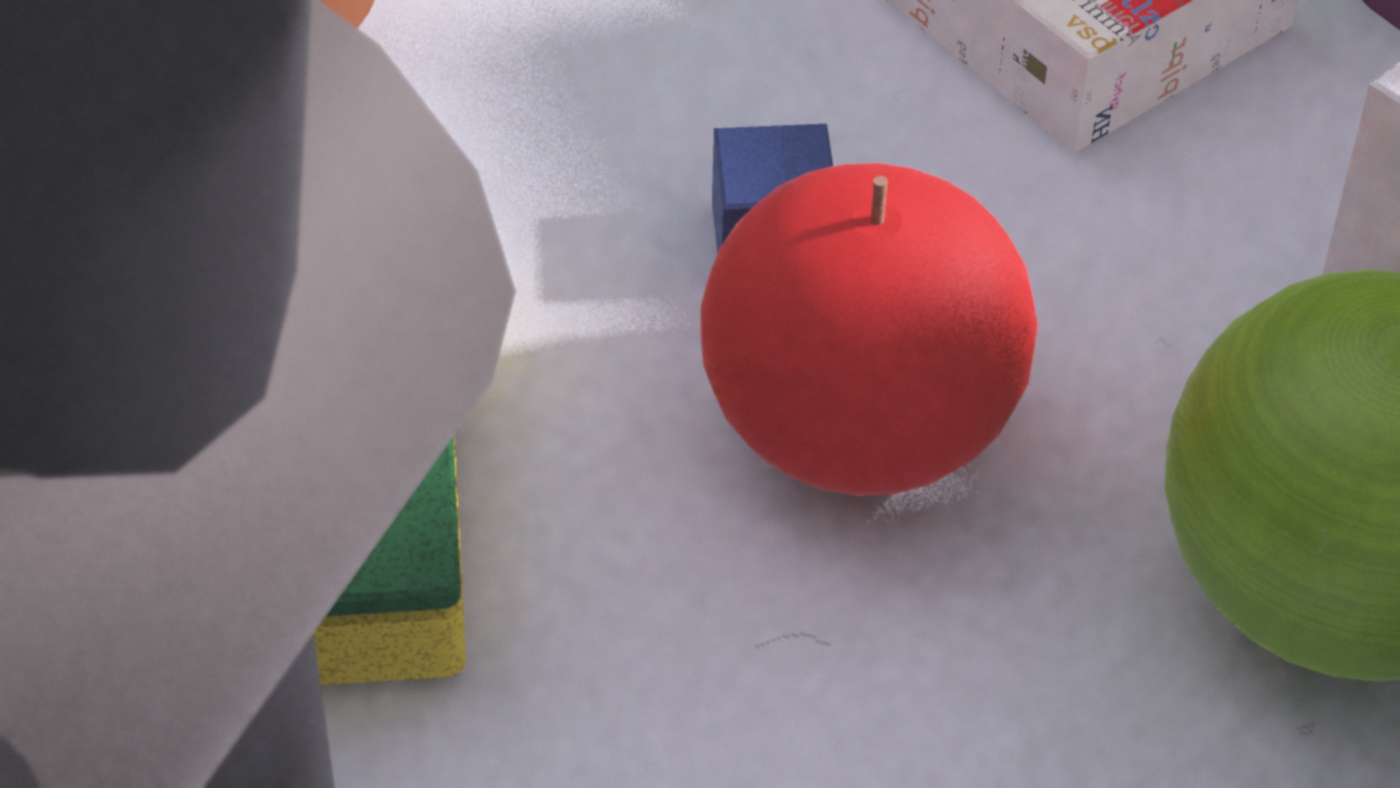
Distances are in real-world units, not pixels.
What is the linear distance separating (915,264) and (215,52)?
0.936ft

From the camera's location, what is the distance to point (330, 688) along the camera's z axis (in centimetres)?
55.4

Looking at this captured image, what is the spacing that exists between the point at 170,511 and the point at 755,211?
263mm

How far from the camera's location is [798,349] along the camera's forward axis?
0.547 meters

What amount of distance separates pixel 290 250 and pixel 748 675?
0.813ft

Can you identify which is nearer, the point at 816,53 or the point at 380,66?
the point at 380,66

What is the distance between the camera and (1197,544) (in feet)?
1.761

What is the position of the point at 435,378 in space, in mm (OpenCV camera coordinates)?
(-31, -2, 356)

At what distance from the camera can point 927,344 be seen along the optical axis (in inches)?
21.45

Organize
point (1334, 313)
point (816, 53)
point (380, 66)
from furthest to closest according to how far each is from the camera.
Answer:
point (816, 53), point (1334, 313), point (380, 66)

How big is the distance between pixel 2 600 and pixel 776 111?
0.374 m

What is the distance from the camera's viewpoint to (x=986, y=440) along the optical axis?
56.5cm

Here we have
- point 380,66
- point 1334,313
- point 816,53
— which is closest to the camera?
point 380,66

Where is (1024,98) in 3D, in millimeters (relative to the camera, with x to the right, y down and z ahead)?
(70, -64, 653)

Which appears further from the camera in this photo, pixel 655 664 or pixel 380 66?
pixel 655 664

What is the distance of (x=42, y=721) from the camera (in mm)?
302

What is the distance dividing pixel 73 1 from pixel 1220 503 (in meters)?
0.311

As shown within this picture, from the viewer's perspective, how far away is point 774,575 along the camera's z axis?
57.3 cm

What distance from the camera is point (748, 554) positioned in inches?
22.68

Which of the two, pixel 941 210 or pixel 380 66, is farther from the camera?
pixel 941 210

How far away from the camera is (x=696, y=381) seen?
60.5 cm

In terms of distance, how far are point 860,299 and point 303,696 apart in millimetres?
187

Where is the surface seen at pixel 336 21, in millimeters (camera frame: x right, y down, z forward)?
(-42, -43, 347)
